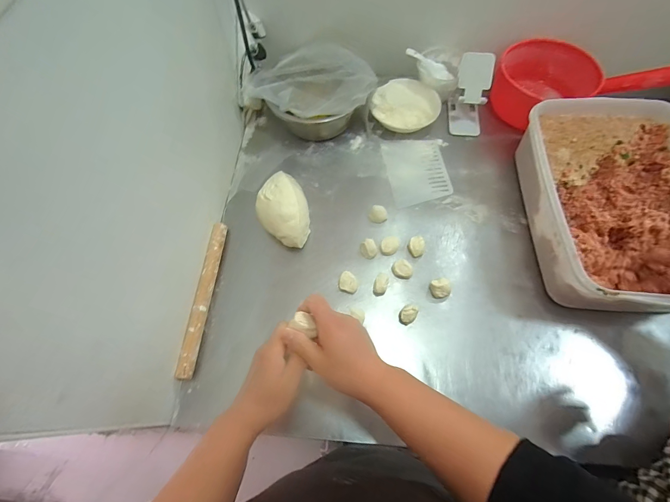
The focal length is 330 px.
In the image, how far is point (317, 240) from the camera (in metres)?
0.610

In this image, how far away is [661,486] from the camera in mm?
403

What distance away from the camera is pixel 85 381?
0.350 metres

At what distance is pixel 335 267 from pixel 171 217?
0.274 metres

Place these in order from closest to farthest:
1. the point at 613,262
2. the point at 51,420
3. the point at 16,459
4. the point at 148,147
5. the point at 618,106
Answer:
the point at 51,420
the point at 148,147
the point at 613,262
the point at 618,106
the point at 16,459

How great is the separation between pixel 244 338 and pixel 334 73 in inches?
21.16

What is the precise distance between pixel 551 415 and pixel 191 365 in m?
0.538

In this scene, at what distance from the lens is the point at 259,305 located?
0.565 meters

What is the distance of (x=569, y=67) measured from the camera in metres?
0.714

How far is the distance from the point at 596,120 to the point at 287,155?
58.6cm

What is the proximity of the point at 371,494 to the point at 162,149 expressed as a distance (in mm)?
465

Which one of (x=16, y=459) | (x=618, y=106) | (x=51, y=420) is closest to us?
(x=51, y=420)

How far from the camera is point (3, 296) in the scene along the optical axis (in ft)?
0.907

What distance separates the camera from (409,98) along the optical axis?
2.308ft

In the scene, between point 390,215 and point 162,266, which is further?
point 390,215

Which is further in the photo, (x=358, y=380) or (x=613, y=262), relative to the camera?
(x=613, y=262)

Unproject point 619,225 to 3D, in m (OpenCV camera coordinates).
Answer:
(0.473, -0.042, 0.547)

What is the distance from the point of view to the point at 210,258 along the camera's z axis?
0.575 meters

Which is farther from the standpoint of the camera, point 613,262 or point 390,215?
point 390,215

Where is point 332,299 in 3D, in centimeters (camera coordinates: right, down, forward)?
(-0.4, 8.3, 56.4)

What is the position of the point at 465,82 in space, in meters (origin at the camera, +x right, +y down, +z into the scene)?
(0.265, -0.342, 0.667)

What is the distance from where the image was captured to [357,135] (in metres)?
0.711

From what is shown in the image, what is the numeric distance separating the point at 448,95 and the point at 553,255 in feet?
1.397
